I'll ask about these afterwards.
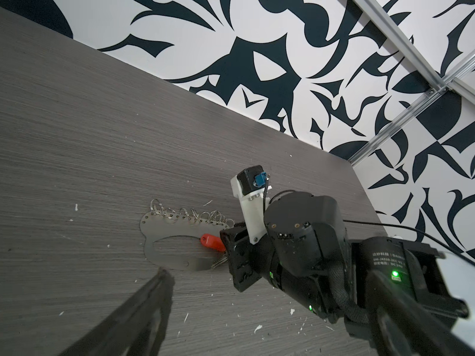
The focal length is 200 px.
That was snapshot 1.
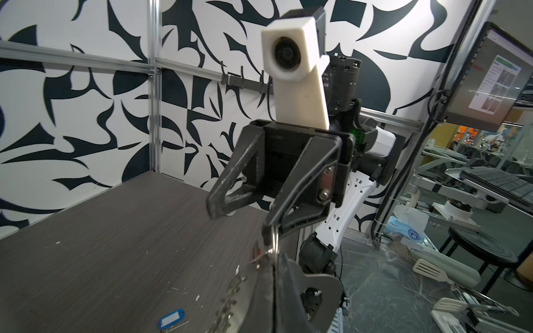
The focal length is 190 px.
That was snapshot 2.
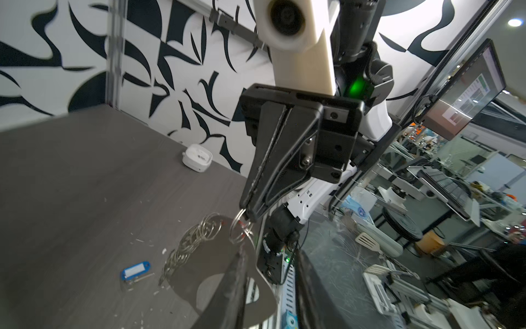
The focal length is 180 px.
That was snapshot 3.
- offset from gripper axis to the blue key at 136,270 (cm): 26.4 to the left, 26.6 down
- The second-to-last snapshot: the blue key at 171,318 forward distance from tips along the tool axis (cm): 14.6
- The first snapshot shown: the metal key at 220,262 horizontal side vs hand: left
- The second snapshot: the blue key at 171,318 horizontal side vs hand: left
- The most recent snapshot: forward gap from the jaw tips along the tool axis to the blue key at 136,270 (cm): 17.5
